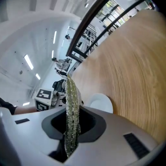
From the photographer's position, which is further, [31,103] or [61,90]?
[31,103]

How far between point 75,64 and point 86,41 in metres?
0.891

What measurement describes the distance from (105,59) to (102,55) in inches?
2.31

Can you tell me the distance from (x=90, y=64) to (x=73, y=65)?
3.428 ft

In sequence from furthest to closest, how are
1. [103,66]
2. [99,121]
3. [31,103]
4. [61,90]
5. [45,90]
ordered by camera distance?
1. [31,103]
2. [61,90]
3. [103,66]
4. [45,90]
5. [99,121]

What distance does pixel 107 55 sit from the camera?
0.942ft

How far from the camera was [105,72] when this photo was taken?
26.2 centimetres

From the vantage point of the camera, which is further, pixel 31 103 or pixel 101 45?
pixel 31 103

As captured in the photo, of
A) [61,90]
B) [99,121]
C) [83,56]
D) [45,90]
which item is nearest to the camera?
[99,121]

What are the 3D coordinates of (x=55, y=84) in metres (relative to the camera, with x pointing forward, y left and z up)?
(1.791, 1.098, -0.051)

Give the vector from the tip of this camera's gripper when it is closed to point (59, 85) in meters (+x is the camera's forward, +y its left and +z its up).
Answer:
(1.702, 0.900, -0.051)

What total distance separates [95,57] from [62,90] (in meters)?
1.342

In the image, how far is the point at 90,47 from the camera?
57.9 centimetres

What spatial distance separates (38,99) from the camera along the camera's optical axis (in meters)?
0.117

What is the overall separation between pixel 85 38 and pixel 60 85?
1926mm

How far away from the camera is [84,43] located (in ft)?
4.090

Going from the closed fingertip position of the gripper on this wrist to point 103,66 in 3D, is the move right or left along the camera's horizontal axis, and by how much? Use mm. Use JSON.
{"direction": "right", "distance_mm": 156}

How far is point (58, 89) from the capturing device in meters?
1.712

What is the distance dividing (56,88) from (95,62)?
1.799 metres

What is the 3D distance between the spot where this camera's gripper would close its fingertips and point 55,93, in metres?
0.127

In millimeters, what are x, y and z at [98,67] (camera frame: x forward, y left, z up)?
(329, -111, 108)

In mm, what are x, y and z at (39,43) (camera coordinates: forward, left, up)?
(1996, 2989, 2825)

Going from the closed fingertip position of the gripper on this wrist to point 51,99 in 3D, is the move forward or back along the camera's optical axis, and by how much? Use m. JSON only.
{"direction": "forward", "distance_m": 0.069}

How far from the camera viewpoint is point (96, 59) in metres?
0.385

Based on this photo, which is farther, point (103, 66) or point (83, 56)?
point (83, 56)

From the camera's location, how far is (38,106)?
0.125 meters

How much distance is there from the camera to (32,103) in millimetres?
3110
